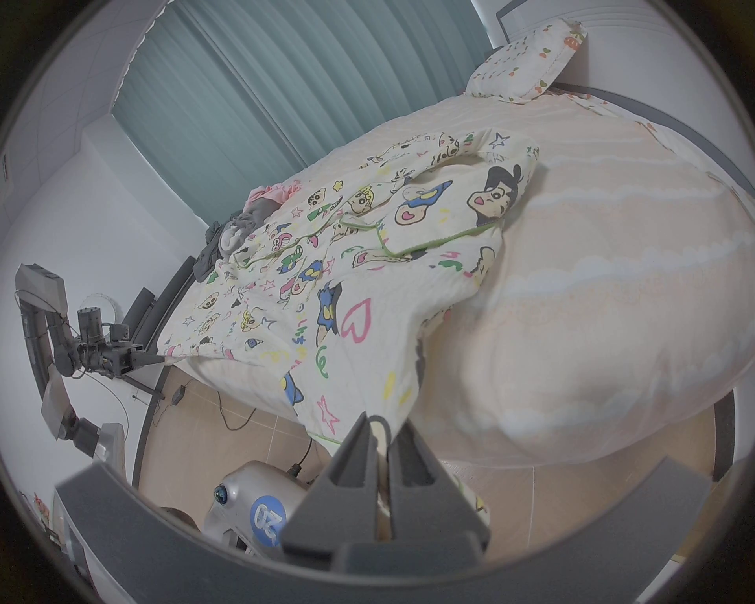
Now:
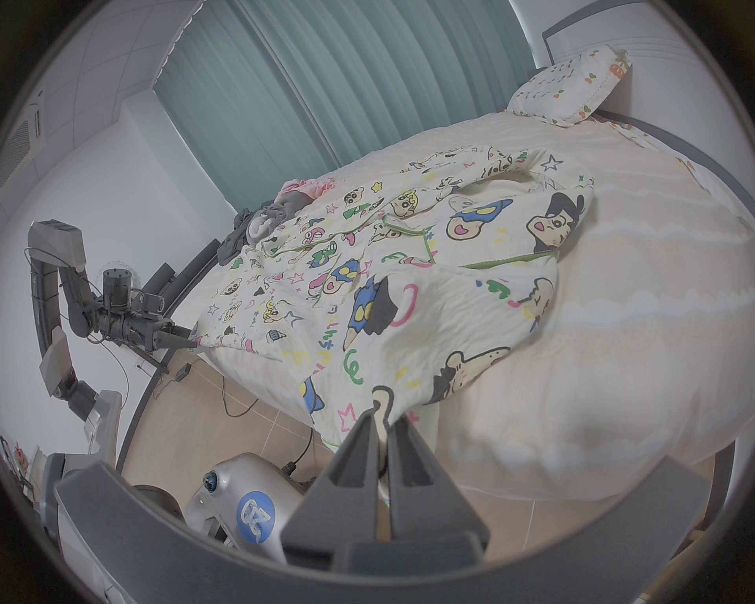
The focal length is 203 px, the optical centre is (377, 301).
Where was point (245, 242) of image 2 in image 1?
[219, 256]
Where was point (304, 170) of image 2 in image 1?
[270, 174]
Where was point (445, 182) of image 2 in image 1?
[400, 174]
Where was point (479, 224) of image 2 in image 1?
[424, 208]
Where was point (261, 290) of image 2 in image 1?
[237, 302]
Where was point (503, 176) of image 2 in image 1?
[454, 161]
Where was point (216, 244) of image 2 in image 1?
[192, 261]
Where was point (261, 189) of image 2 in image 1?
[229, 200]
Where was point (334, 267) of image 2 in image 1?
[301, 270]
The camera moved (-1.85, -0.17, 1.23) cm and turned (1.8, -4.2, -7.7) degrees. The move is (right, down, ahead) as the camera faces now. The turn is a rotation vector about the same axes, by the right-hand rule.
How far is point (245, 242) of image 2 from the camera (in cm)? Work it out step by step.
Same point in image 1: (219, 256)
Lens distortion: too large to triangulate
Estimated depth ≈ 73.8 cm
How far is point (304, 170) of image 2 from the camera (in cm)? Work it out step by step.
Same point in image 1: (270, 174)
Lens distortion: too large to triangulate
Estimated depth ≈ 157.0 cm
